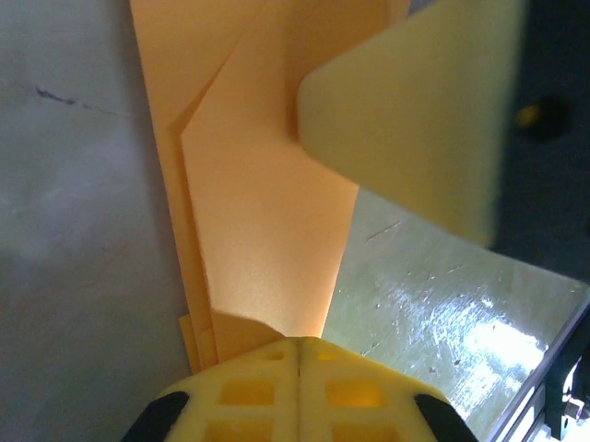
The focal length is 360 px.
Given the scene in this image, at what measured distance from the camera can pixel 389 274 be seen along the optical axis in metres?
0.114

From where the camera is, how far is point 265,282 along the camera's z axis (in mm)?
81

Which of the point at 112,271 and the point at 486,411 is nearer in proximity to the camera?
the point at 112,271

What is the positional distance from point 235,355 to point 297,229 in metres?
0.031

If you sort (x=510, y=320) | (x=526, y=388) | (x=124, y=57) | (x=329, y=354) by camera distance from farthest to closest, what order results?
(x=526, y=388) → (x=510, y=320) → (x=329, y=354) → (x=124, y=57)

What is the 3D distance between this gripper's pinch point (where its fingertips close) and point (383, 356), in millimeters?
42

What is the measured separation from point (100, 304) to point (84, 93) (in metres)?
0.036

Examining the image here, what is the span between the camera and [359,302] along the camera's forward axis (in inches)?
4.25

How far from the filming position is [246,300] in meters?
0.079

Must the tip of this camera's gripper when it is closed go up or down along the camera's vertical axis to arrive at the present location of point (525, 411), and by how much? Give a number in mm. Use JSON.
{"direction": "down", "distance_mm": 94}

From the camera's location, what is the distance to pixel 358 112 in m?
0.060

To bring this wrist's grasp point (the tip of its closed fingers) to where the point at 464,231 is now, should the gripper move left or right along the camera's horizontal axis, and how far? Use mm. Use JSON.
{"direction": "right", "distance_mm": 23}

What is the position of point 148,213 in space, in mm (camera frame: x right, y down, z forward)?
(-27, -1, 66)

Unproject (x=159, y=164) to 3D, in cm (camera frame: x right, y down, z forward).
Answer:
(-2.5, -1.0, 6.6)

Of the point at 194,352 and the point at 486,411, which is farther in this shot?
the point at 486,411

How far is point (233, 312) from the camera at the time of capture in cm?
7.8

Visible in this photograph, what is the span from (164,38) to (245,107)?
0.059ft

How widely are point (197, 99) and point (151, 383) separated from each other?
0.057 m

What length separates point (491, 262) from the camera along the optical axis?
0.157m

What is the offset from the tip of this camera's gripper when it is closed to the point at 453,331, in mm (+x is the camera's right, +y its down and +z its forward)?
(64, 16, 53)

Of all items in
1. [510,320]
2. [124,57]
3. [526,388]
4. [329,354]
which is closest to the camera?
[124,57]

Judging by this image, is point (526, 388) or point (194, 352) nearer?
point (194, 352)

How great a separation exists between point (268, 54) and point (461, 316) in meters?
0.131

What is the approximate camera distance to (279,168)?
0.255ft

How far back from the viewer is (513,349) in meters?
0.195

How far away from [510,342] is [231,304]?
177 millimetres

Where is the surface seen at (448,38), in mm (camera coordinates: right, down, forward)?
(19, -23, 45)
